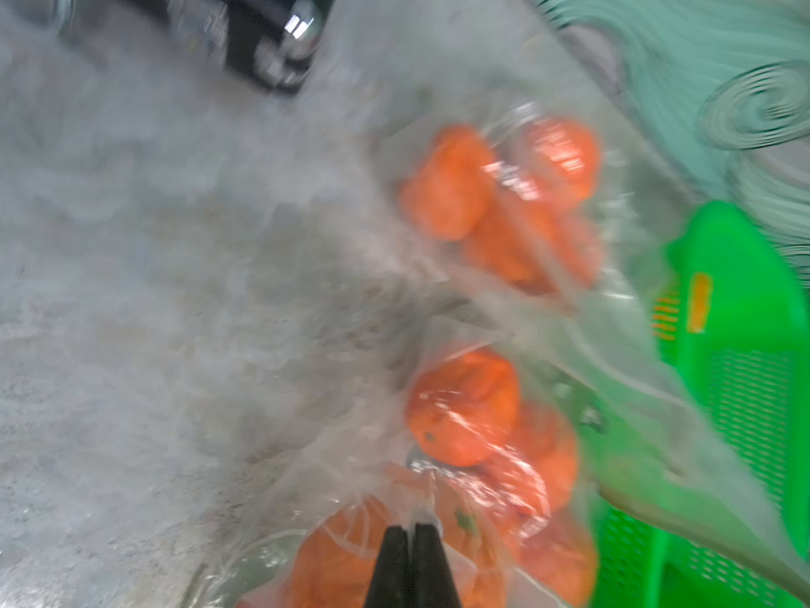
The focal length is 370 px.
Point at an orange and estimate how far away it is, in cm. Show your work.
Pixel: (463, 403)
Edges: (414, 436), (518, 381)
Span in the image = √((518 − 414)² + (436 − 381)²) = 118 px
Actual span ≈ 7.3 cm
Depth = focal length × actual span ÷ span in the image = 370 × 7.3 ÷ 118 = 22.9 cm
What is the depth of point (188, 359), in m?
0.20
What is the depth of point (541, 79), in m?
0.35
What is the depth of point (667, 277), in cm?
28.6
